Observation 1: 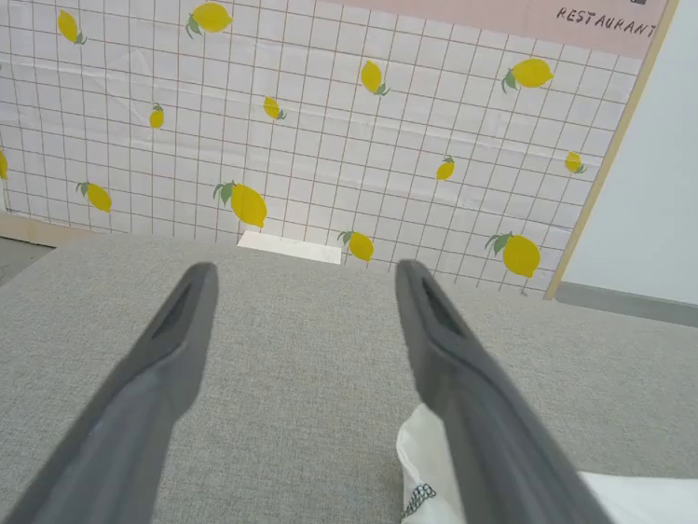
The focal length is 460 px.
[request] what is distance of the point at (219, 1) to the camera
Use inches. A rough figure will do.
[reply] 31in
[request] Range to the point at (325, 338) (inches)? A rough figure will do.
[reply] 14in
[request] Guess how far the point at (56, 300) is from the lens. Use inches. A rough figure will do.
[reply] 14in
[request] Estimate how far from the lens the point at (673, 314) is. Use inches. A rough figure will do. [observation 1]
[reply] 51in
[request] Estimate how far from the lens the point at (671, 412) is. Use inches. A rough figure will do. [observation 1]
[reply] 14in
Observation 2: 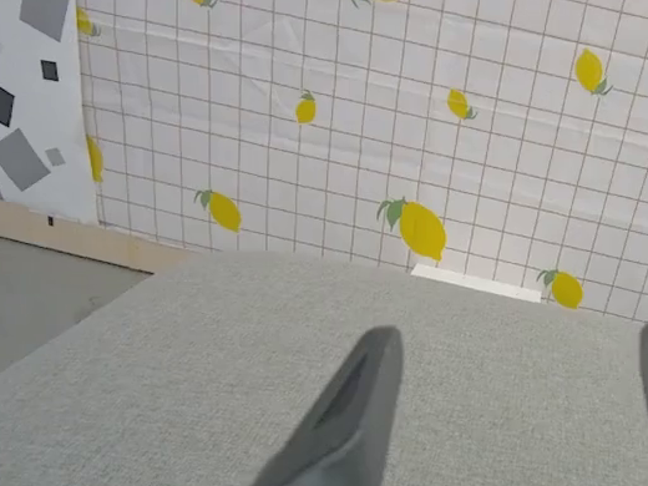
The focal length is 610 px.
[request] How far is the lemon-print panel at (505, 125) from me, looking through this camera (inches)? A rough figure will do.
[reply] 36in
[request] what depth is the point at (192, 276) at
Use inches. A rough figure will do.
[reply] 20in
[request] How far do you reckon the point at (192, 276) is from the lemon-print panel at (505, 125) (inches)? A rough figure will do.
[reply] 23in
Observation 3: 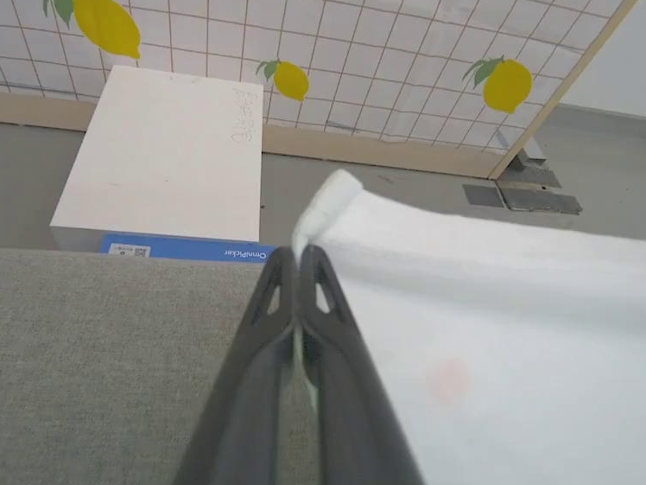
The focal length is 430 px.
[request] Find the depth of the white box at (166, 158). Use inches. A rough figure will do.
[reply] 20in
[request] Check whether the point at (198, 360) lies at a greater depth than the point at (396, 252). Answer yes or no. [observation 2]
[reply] no
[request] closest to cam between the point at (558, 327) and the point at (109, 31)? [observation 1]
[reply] the point at (558, 327)
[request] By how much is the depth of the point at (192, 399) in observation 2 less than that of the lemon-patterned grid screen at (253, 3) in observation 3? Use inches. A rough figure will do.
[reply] 7in
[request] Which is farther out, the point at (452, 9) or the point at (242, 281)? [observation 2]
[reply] the point at (452, 9)
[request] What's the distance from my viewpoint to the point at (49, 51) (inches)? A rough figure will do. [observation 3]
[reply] 22in
